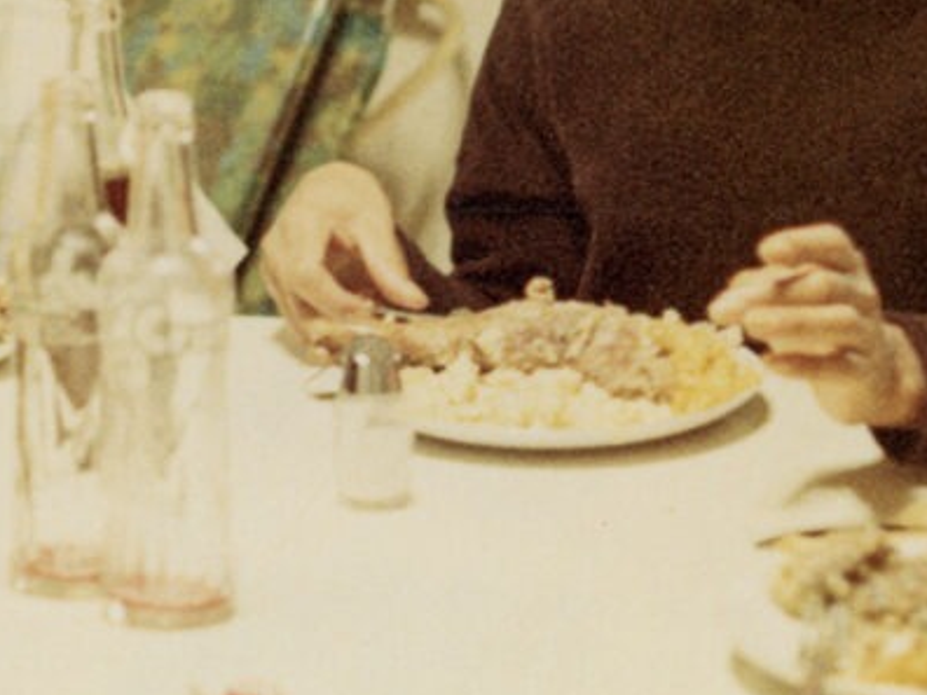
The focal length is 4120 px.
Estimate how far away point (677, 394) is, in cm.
238.5
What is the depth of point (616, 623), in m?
2.072
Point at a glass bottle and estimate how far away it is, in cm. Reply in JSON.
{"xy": [167, 389], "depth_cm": 211.2}
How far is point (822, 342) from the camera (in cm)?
224.5
